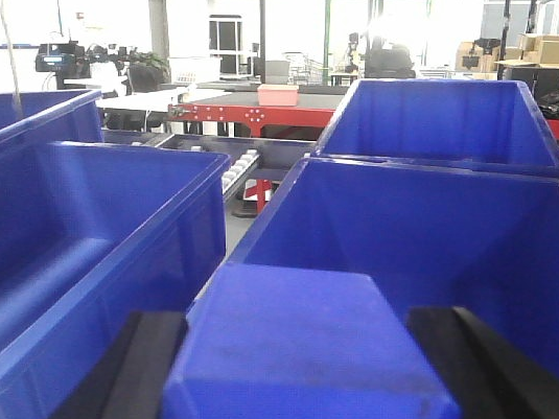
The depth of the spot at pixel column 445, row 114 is 1.07 metres.
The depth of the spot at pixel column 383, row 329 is 0.09 metres.
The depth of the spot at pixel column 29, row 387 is 0.43 metres.
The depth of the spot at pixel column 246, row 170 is 1.03 metres.
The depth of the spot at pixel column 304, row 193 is 0.71 metres.
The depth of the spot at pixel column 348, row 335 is 0.09 metres.
